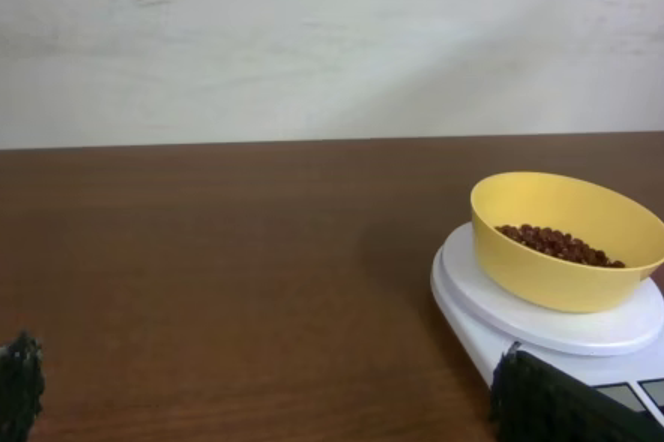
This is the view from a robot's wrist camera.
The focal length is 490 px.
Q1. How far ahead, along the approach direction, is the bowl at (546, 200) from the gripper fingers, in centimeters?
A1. 27 centimeters

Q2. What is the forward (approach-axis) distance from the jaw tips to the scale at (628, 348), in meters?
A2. 0.15 meters

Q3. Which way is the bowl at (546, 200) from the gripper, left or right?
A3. right

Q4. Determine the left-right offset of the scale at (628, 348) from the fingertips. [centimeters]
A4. right by 21 centimeters

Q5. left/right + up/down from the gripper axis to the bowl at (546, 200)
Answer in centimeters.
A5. right by 21 centimeters and down by 9 centimeters

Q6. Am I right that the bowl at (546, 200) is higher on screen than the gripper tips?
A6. yes

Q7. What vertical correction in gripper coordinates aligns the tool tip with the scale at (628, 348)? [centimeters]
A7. down by 14 centimeters

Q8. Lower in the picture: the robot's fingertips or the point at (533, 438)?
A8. the point at (533, 438)

